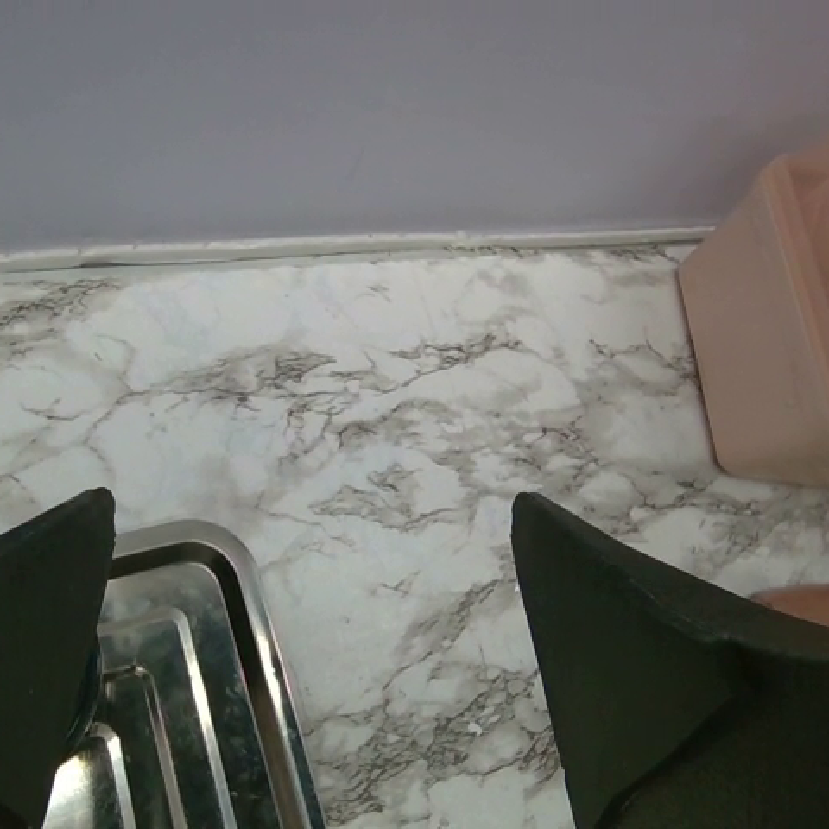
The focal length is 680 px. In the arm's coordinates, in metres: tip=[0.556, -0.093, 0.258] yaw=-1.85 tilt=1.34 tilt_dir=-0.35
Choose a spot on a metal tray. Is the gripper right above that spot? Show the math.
Metal tray: pixel (192, 743)
Going straight down, the gripper lands at: (203, 648)
Error right in the image ≈ -0.001 m
Error up in the image ≈ -0.044 m
Image right, in the arm's axes = (cos(yaw), sin(yaw)) = (cos(-1.85), sin(-1.85)) = (-0.276, -0.961)
Image up, in the arm's axes = (-sin(yaw), cos(yaw)) = (0.961, -0.276)
Move = error right * image right + error up * image up = -0.001 * (-0.276, -0.961) + (-0.044) * (0.961, -0.276) = (-0.042, 0.013) m
New position = tip + move = (0.556, -0.093) + (-0.042, 0.013) = (0.514, -0.080) m
Length of the move = sqrt((-0.042)^2 + 0.013^2) = 0.044 m
Lined up (within 0.02 m)? 0.044 >= 0.02, so no
